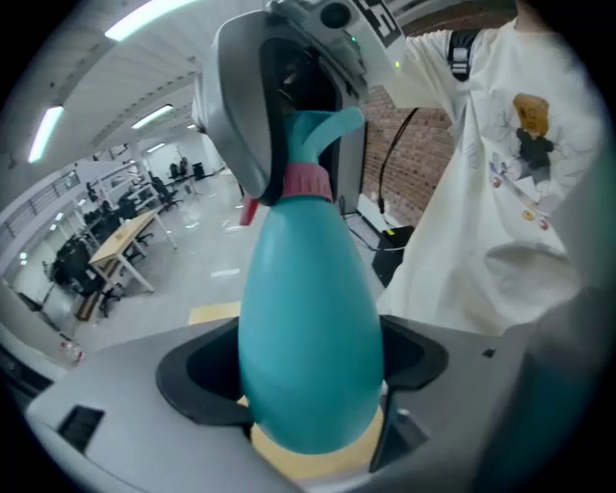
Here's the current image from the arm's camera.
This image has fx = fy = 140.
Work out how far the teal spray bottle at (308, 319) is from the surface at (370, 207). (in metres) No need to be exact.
roughly 2.5 m

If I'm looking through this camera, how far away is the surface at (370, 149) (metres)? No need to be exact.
roughly 1.8 m

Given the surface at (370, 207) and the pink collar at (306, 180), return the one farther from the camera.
the surface at (370, 207)

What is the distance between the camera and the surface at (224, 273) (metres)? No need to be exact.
roughly 1.7 m

